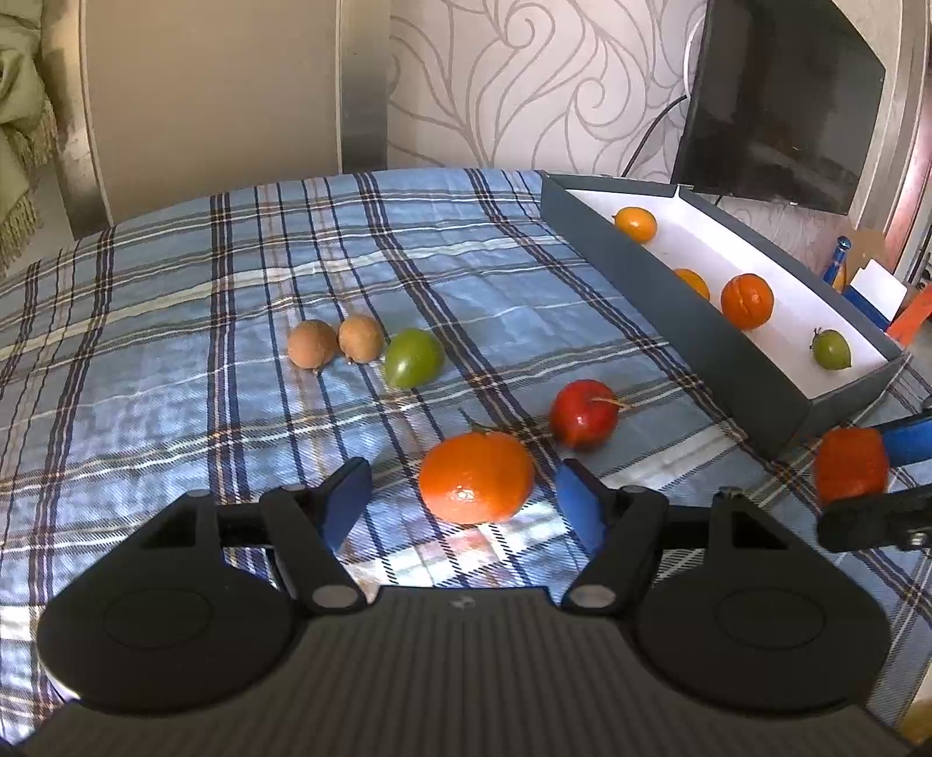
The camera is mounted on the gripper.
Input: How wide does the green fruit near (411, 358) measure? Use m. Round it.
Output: Maybe 0.03 metres.
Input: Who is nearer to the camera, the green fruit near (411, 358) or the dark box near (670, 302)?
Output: The green fruit, it seems.
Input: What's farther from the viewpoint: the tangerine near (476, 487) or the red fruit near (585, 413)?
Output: The red fruit is the more distant one.
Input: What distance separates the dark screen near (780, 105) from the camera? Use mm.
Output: That's 546 millimetres.
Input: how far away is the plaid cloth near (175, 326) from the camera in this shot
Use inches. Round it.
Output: 9 inches from the camera.
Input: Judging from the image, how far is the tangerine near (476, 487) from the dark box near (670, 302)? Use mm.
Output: My estimate is 175 millimetres.
